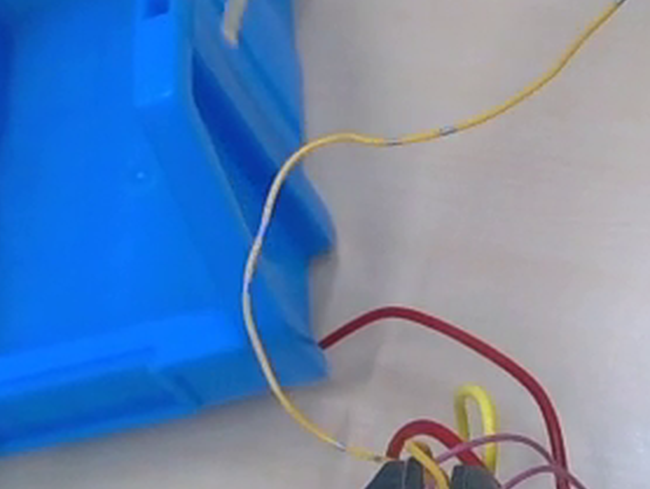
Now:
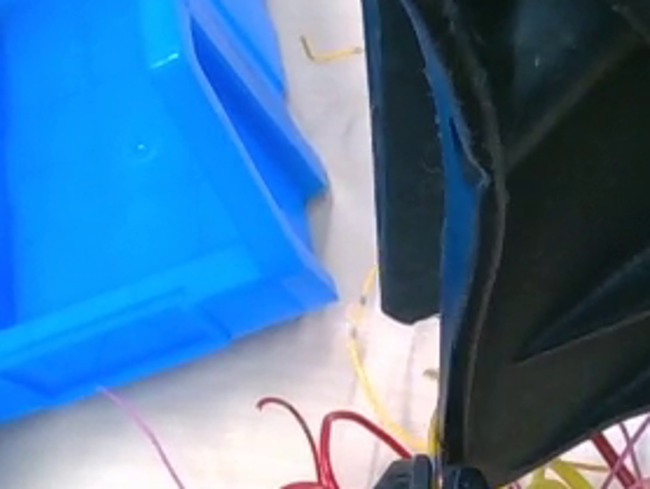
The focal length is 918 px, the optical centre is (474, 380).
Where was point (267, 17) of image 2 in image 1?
[294, 54]
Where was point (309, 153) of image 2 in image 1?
[318, 207]
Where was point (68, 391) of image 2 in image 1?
[17, 441]
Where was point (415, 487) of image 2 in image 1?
on the gripper
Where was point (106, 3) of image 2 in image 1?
[127, 19]
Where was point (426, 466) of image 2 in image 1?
on the gripper
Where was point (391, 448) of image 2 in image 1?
out of view
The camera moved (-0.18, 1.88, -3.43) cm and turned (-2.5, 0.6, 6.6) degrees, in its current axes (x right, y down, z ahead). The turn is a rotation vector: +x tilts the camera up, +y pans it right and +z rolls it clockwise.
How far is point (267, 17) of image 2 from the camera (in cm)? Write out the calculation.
Same point in image 1: (294, 54)
Lens distortion: small
Corrected for the turn = (294, 54) rotated by (2.5, -0.6, -6.6) degrees = (242, 31)
Parallax in x = 242 - 267 = -25 px
Pixels from centre = 242 - 474 = -232 px
Depth = (focal length · move right - pixels from centre · move ahead) / parallax = (918 · (-0.18) - (-232) · (-3.43)) / (-25) = (-165.24 - 795.76) / (-25) = -961 / (-25) = 38.4 cm
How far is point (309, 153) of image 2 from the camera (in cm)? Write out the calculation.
Same point in image 1: (318, 207)
Lens distortion: small
Corrected for the turn = (318, 207) rotated by (2.5, -0.6, -6.6) degrees = (285, 185)
Parallax in y = 185 - 153 = 32 px
Pixels from centre = 185 - 380 = -195 px
Depth = (focal length · move down - pixels from centre · move ahead) / parallax = (918 · 1.88 - (-195) · (-3.43)) / 32 = (1725.84 - 668.85) / 32 = 1056.99 / 32 = 33.0 cm
